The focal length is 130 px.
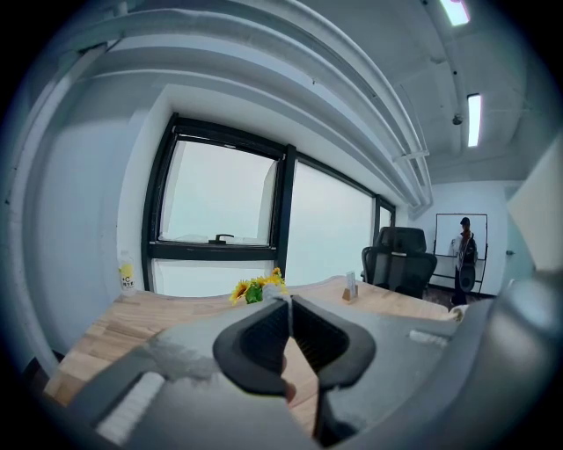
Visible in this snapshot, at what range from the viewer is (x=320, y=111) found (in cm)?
80.8

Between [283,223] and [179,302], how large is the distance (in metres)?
0.785

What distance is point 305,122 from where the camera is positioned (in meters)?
0.768

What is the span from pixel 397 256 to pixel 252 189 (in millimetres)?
1107

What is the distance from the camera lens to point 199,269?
2.516ft

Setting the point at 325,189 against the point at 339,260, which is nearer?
the point at 325,189

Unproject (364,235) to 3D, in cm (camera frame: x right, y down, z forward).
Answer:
(115.8, 9.9, 178.1)

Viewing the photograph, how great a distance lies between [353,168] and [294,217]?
2.711 feet

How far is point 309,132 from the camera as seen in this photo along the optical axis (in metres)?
0.806

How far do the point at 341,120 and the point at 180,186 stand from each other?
1315 millimetres

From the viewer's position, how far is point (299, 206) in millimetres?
1165

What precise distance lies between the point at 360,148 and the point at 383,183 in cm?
61.6

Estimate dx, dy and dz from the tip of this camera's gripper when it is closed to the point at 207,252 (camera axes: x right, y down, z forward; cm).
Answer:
(-50.1, 10.0, 64.6)

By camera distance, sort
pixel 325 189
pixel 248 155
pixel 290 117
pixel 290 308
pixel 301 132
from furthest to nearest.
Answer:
pixel 325 189, pixel 248 155, pixel 301 132, pixel 290 117, pixel 290 308

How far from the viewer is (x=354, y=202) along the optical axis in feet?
5.303

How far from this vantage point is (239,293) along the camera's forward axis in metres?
0.374

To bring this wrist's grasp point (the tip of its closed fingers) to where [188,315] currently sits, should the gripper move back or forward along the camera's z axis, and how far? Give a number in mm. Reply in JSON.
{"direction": "forward", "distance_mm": 248}

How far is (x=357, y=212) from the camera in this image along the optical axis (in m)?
1.665

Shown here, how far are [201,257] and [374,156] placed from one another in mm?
1906

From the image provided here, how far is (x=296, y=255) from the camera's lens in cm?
116.2

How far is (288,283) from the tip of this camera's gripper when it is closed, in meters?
1.098

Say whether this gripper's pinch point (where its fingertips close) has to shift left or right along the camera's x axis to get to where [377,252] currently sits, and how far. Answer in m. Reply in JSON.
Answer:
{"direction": "right", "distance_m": 0.627}

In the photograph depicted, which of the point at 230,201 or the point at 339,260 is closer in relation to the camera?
the point at 230,201

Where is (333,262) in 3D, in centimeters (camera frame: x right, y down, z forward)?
(54.4, 38.6, 142.7)

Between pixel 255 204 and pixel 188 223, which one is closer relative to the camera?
pixel 188 223

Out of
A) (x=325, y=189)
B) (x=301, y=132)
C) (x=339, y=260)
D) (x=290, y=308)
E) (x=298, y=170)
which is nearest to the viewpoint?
(x=290, y=308)

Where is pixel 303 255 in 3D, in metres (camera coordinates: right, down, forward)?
(0.160, 0.249, 1.198)
